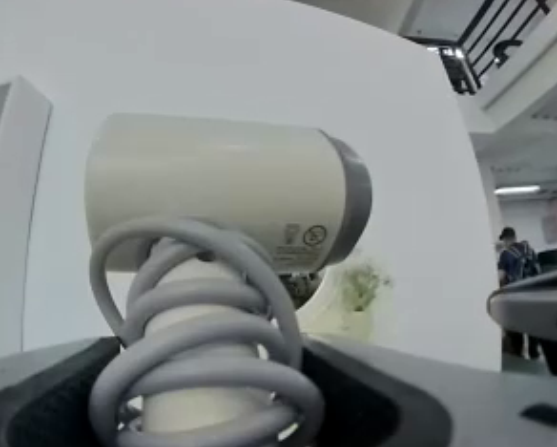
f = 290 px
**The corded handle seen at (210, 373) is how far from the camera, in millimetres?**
~77mm

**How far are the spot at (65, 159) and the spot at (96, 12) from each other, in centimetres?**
~98.1cm

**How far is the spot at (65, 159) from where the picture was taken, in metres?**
~0.995m

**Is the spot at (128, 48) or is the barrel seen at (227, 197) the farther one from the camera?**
the spot at (128, 48)

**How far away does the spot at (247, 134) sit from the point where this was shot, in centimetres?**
~11.4cm

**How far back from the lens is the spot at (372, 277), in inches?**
~33.9in

